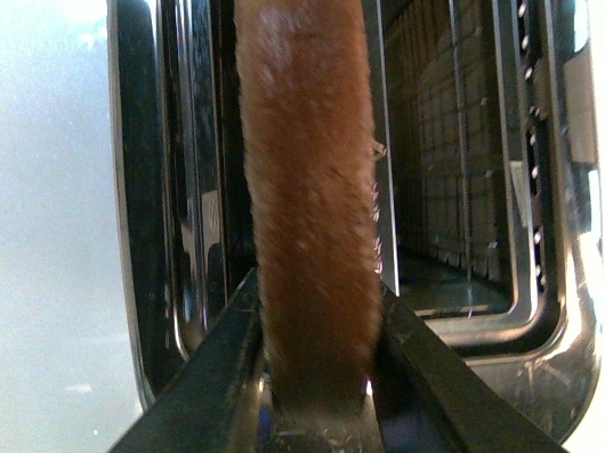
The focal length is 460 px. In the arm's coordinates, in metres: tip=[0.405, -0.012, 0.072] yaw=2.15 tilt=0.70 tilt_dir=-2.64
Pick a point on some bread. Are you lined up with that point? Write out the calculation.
Bread: at (304, 158)
Where the gripper would land if it went straight down: (310, 286)
Offset right in the picture: about -0.006 m
Offset up in the picture: about 0.020 m
Picture right, in the arm's axes = (cos(yaw), sin(yaw)) = (cos(2.15), sin(2.15)) = (-0.547, 0.837)
Picture up, in the arm's axes = (-sin(yaw), cos(yaw)) = (-0.837, -0.547)
Move = offset right * picture right + offset up * picture up = -0.006 * (-0.547, 0.837) + 0.020 * (-0.837, -0.547) = (-0.013, -0.016) m
New position = tip + move = (0.405, -0.012) + (-0.013, -0.016) = (0.392, -0.028) m
Distance to move = sqrt((-0.013)^2 + (-0.016)^2) = 0.021 m
Lined up (within 0.02 m)? 0.021 >= 0.02, so no
